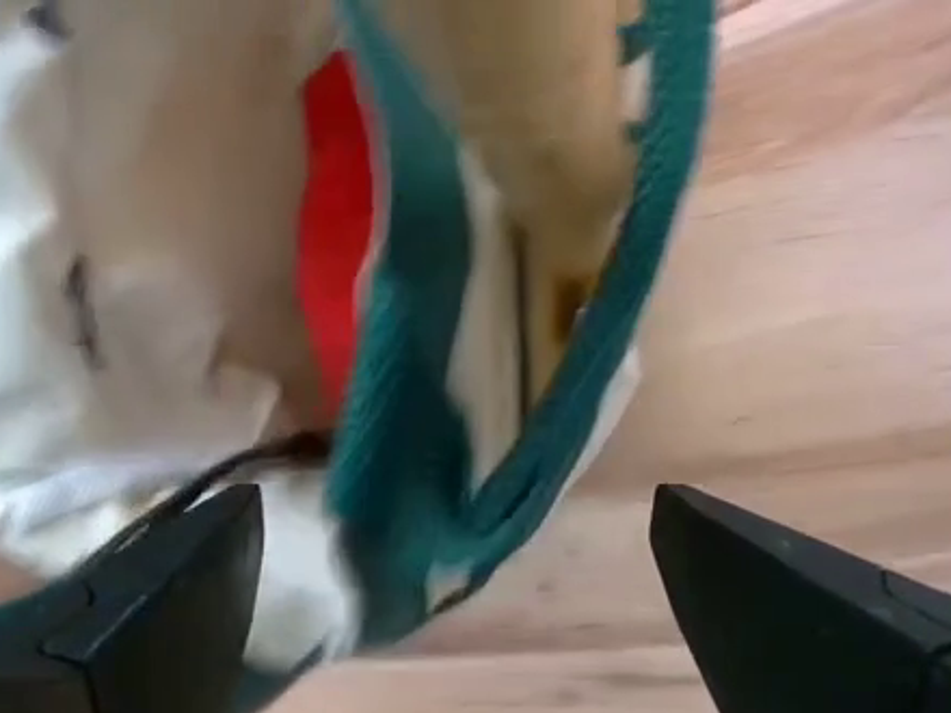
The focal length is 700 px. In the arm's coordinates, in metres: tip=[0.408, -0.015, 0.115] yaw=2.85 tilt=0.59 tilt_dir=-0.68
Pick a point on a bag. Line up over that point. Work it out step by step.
Bag: pixel (245, 206)
Where the gripper would land: (655, 401)
Error right in the picture: about -0.105 m
Error up in the picture: about 0.057 m
Picture right, in the arm's axes = (cos(yaw), sin(yaw)) = (cos(2.85), sin(2.85)) = (-0.958, 0.287)
Picture up, in the arm's axes = (-sin(yaw), cos(yaw)) = (-0.287, -0.958)
Move = error right * picture right + error up * picture up = -0.105 * (-0.958, 0.287) + 0.057 * (-0.287, -0.958) = (0.084, -0.085) m
Goal = tip + move = (0.408, -0.015) + (0.084, -0.085) = (0.492, -0.100) m
Distance to move = sqrt(0.084^2 + (-0.085)^2) = 0.120 m
Lined up before moving (within 0.02 m)? 0.120 >= 0.02, so no
